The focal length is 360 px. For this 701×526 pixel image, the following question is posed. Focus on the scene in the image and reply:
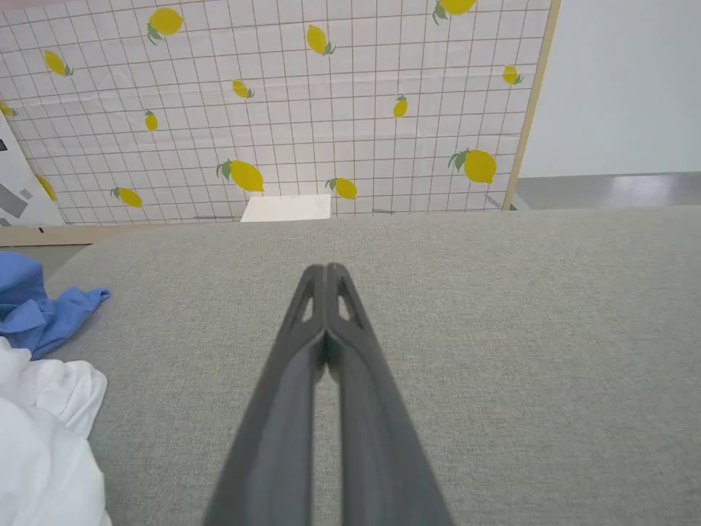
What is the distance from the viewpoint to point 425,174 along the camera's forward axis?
94.1 centimetres

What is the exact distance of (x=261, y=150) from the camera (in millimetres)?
878

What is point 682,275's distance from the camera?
34.4 centimetres

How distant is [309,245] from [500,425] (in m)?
0.246

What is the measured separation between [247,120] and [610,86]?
3.188 feet

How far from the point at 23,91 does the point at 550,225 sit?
111.9 centimetres

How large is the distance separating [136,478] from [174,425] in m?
0.035

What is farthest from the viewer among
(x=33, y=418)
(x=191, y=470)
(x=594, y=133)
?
(x=594, y=133)

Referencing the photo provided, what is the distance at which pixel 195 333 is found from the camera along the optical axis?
0.292m

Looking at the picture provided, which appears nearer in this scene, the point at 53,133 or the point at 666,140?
the point at 53,133

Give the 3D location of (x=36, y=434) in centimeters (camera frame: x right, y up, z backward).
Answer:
(-15.8, -8.7, -16.3)

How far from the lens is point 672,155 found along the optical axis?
1131mm

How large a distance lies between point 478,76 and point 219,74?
22.63 inches

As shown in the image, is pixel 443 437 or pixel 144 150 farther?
pixel 144 150

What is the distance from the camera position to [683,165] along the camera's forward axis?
3.786 ft

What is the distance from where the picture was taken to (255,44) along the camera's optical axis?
73.1 cm

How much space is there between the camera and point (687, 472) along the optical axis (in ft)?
0.692

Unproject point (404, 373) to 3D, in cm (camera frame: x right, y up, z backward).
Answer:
(3.7, -7.8, -26.0)

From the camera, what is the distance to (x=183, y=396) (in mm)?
246

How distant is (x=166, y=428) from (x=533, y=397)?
0.242 meters

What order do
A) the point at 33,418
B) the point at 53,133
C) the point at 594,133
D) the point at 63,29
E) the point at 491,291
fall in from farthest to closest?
the point at 594,133
the point at 53,133
the point at 63,29
the point at 491,291
the point at 33,418

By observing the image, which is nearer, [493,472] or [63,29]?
[493,472]

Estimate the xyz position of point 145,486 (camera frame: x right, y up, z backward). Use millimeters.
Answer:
(-121, -133, -201)
